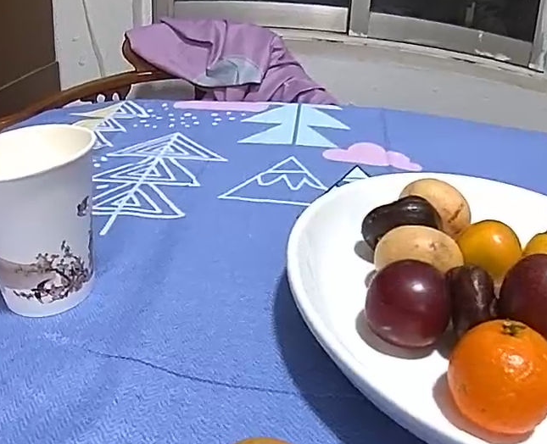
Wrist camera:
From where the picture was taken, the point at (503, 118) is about 134.2 cm away.
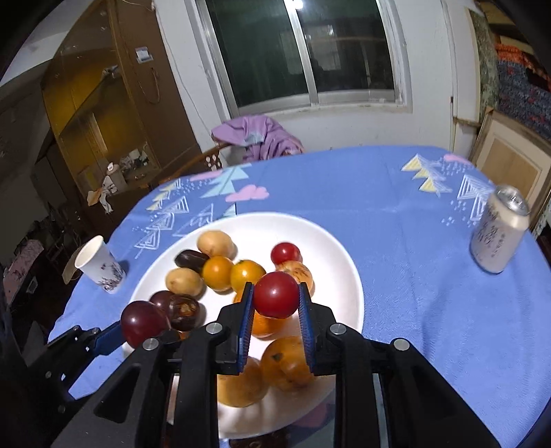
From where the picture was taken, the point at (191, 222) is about 37.4 cm away.
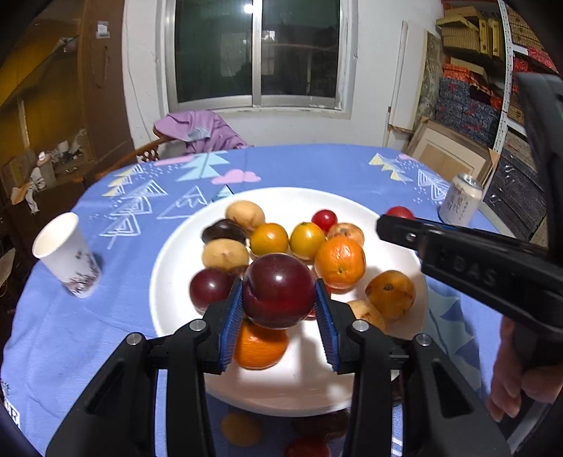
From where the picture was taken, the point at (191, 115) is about 85.2 cm away.
